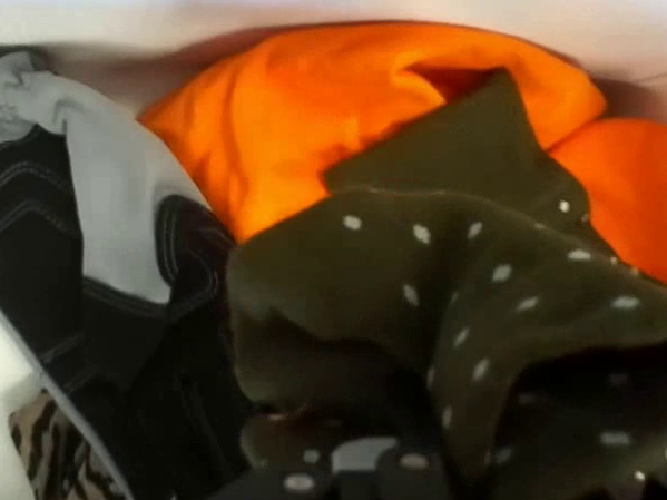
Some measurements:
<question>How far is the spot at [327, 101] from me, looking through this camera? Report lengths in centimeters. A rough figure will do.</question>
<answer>29 cm</answer>
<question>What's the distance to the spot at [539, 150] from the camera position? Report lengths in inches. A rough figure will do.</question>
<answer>12 in</answer>
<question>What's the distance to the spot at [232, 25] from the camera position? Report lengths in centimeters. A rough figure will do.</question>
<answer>26 cm</answer>
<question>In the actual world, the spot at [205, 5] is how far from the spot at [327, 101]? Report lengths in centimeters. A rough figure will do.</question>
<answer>7 cm</answer>
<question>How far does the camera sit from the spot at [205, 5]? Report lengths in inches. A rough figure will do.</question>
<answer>9 in</answer>
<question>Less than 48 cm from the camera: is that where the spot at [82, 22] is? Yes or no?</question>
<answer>yes</answer>
